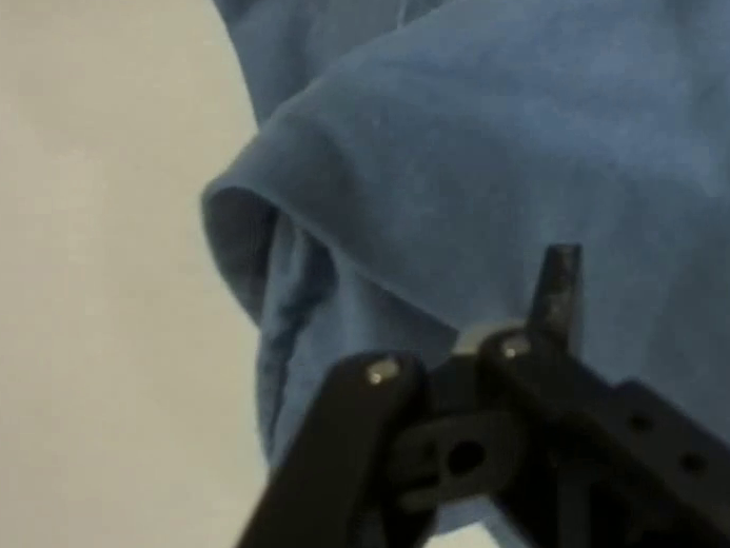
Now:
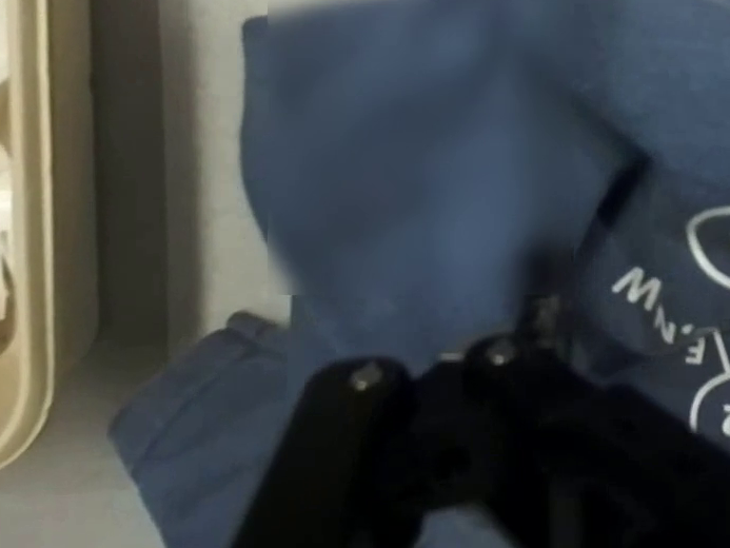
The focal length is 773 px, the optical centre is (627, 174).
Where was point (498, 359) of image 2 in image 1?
on the gripper
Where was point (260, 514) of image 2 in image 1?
on the gripper
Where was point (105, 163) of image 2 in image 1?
out of view
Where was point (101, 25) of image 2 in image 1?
out of view
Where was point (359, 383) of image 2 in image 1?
on the gripper
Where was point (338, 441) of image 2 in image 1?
on the gripper
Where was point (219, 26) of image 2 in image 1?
out of view
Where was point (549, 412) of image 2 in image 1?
on the gripper
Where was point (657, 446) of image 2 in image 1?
on the gripper
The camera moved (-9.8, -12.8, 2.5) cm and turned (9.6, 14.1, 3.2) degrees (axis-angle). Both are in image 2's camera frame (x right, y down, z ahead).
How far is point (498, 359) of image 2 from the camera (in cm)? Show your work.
In image 1: it moves with the camera, so can't triangulate
Depth ≈ 11.3 cm
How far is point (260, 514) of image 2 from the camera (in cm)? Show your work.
In image 1: it moves with the camera, so can't triangulate
Depth ≈ 8.5 cm
